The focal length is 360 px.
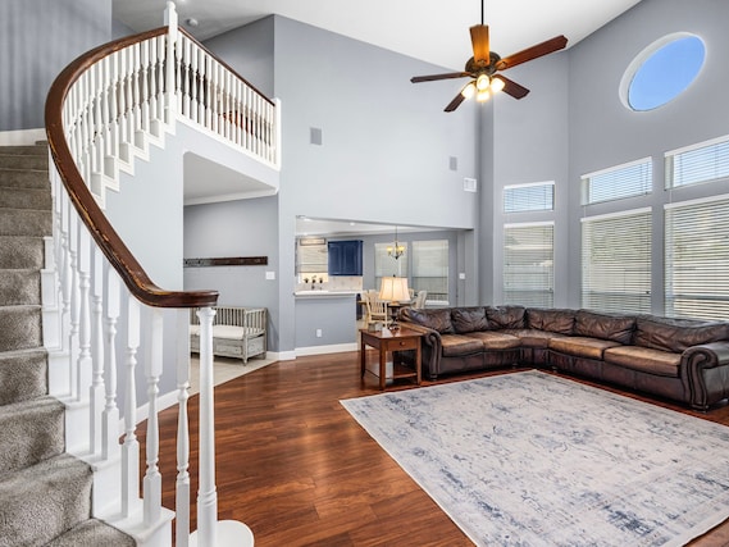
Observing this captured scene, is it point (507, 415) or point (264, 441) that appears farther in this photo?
point (507, 415)

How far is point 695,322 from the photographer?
4.12 m

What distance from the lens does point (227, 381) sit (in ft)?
13.8

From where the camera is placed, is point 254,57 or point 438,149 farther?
point 438,149

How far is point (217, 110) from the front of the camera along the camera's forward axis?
14.1 feet

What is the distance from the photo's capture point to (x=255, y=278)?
5450mm

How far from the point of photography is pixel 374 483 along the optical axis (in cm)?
221

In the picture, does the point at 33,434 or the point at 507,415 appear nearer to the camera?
the point at 33,434

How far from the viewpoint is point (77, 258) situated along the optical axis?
1.41m

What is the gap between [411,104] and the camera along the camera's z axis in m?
6.23

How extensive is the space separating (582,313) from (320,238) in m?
6.98

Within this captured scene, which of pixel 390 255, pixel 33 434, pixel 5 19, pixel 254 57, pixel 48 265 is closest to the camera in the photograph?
pixel 33 434

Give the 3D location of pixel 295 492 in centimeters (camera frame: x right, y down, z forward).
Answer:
(-41, 129, 210)

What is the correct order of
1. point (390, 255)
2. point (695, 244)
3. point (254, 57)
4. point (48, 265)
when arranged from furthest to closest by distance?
point (390, 255) > point (254, 57) > point (695, 244) > point (48, 265)

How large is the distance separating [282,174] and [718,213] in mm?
5529

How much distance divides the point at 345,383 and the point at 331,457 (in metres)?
1.70

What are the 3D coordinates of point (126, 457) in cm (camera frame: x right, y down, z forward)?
(-82, 64, 122)

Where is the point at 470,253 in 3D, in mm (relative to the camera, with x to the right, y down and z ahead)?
(2012, -389, 6808)

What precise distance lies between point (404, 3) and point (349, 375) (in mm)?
5246

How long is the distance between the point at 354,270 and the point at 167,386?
7.12 meters

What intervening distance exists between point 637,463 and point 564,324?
298 cm

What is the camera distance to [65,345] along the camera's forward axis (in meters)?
1.57

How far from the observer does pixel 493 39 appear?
5930 millimetres
